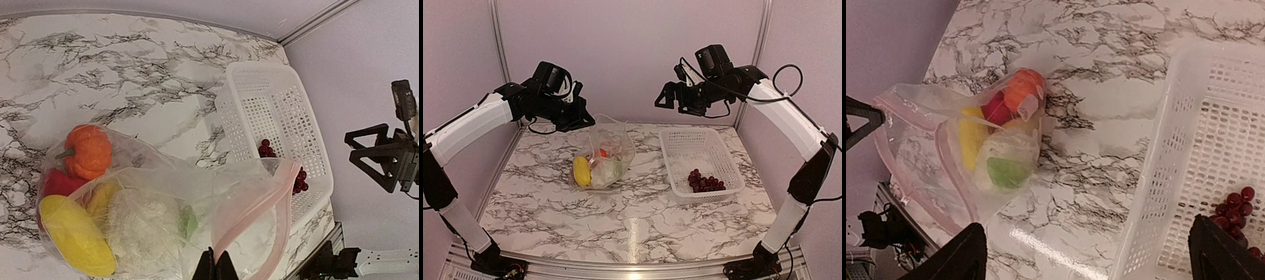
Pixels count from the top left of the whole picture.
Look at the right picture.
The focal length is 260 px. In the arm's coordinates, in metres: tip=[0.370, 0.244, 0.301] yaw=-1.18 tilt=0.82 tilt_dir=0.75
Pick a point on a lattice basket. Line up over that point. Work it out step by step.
Lattice basket: at (1242, 115)
Spot straight below the gripper: (1149, 202)
Error right in the image ≈ 0.142 m
Error up in the image ≈ 0.108 m
Image right, in the arm's axes = (cos(yaw), sin(yaw)) = (cos(-1.18), sin(-1.18)) = (0.381, -0.925)
Image up, in the arm's axes = (-sin(yaw), cos(yaw)) = (0.925, 0.381)
Move = error right × image right + error up × image up = 0.142 × (0.381, -0.925) + 0.108 × (0.925, 0.381) = (0.154, -0.090) m
Target = tip + move = (0.370, 0.244) + (0.154, -0.090) = (0.524, 0.154) m
Length of the move = √(0.154² + (-0.090)²) = 0.178 m
Lined up to begin with (within 0.02 m)? 0.178 ≥ 0.02, so no
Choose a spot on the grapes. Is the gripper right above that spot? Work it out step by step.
Grapes: at (1234, 204)
Spot straight below the gripper: (1149, 202)
Error right in the image ≈ 0.112 m
Error up in the image ≈ -0.017 m
Image right, in the arm's axes = (cos(yaw), sin(yaw)) = (cos(-1.18), sin(-1.18)) = (0.381, -0.925)
Image up, in the arm's axes = (-sin(yaw), cos(yaw)) = (0.925, 0.381)
Move = error right × image right + error up × image up = 0.112 × (0.381, -0.925) + (-0.017) × (0.925, 0.381) = (0.027, -0.110) m
Target = tip + move = (0.370, 0.244) + (0.027, -0.110) = (0.397, 0.134) m
Length of the move = √(0.027² + (-0.110)²) = 0.113 m
Lined up (within 0.02 m)? 0.113 ≥ 0.02, so no
